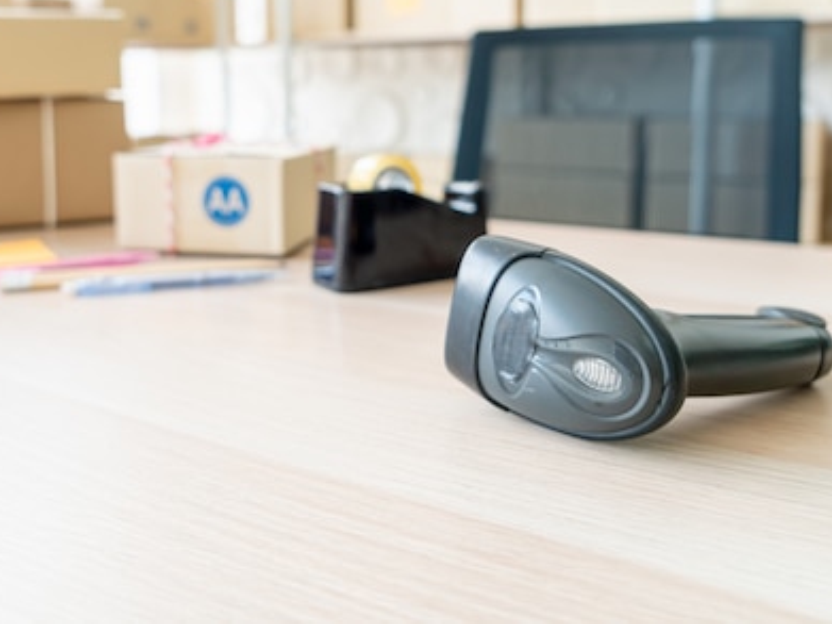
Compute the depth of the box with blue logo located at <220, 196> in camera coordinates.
69.8 cm

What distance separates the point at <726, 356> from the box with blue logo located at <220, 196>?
37.2 cm

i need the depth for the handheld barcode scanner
39.3 cm

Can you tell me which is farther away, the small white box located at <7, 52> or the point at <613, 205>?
the point at <613, 205>

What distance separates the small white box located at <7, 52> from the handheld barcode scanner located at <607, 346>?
58.3 cm

